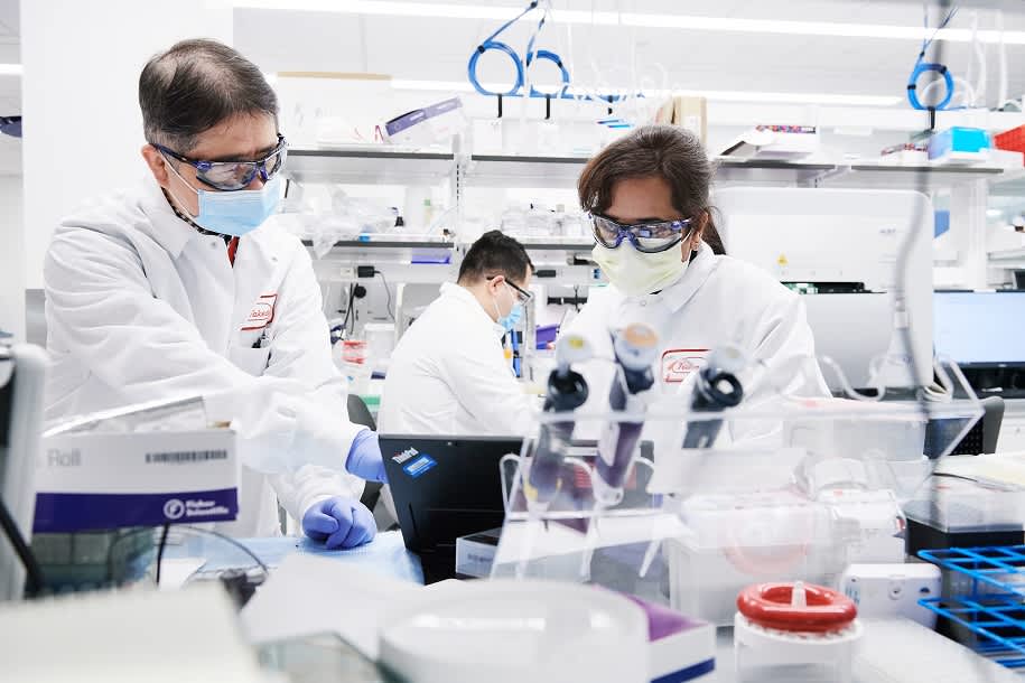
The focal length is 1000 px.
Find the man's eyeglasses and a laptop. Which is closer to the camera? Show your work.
Man's eyeglasses: at (234, 168), depth ≈ 125.7 cm
Laptop: at (445, 492), depth ≈ 108.3 cm
Depths: 108.3 < 125.7
Answer: laptop
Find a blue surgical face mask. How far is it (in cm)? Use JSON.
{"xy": [235, 207], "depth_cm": 131.4}
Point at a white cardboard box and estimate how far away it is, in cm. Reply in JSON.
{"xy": [134, 479], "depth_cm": 72.6}
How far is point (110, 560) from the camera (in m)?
0.720
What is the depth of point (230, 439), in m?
0.738
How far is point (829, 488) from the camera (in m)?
0.901
